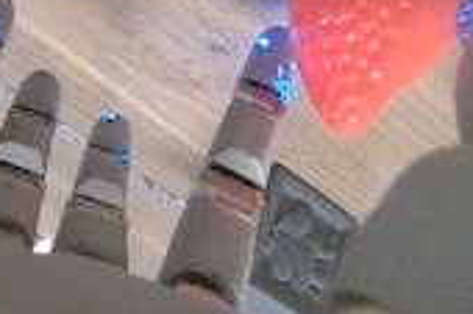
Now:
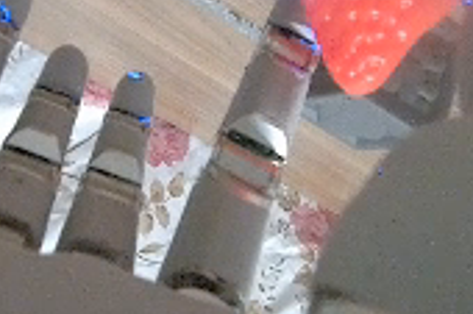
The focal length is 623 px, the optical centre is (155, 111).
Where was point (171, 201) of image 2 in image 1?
out of view
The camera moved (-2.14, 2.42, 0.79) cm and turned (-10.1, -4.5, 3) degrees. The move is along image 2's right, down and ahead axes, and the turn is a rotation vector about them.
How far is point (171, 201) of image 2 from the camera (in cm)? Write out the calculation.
Match in image 1: out of view, so can't triangulate
Depth ≈ 61.8 cm
